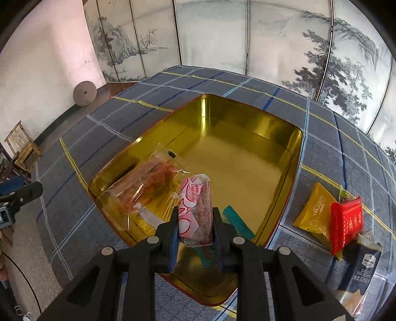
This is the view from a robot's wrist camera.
breadth of the pink-and-white packet at [195, 205]: 2 cm
depth reading for the tabletop at [322, 127]: 25 cm
